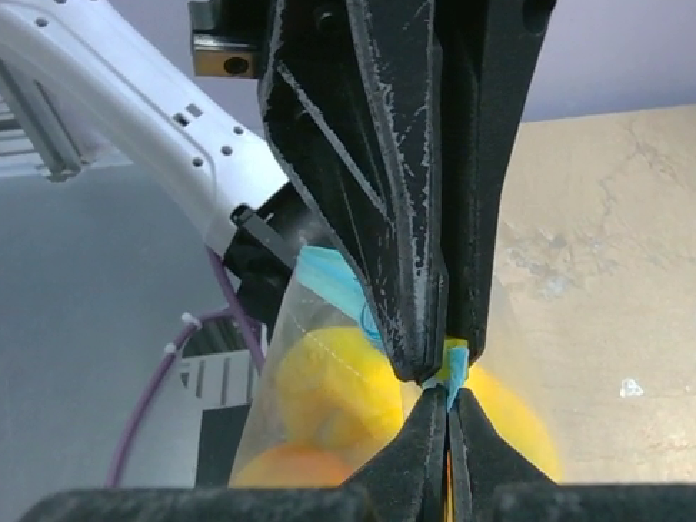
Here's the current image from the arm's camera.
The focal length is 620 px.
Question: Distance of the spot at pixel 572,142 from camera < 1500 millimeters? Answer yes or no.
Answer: Yes

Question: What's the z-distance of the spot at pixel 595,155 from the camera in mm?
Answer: Approximately 605 millimeters

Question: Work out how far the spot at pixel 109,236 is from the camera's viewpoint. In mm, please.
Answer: Approximately 613 millimeters

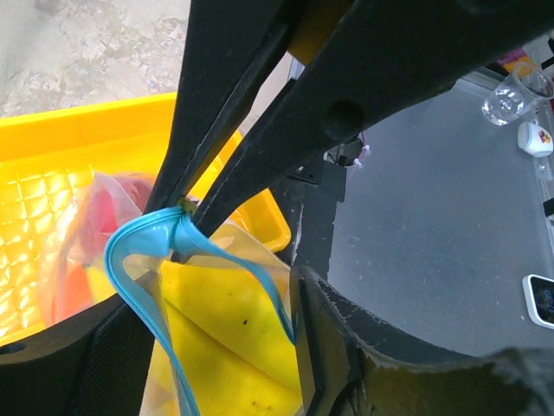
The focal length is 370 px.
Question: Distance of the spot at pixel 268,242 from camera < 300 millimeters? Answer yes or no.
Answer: No

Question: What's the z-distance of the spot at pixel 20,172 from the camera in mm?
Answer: Approximately 428 millimeters

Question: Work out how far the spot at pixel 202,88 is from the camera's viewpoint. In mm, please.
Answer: Approximately 81 millimeters

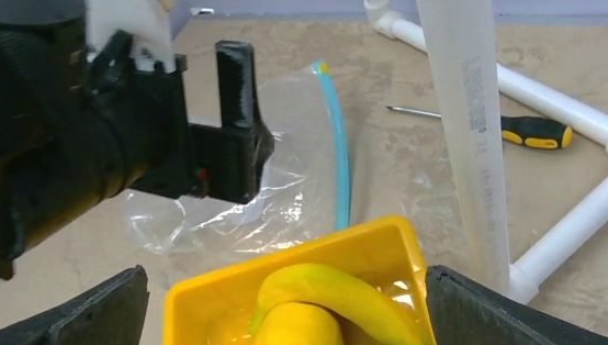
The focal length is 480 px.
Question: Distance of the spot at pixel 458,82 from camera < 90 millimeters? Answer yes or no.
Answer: No

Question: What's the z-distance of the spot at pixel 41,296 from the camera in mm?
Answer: Approximately 613 millimeters

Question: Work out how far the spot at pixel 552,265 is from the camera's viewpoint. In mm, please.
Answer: Approximately 389 millimeters

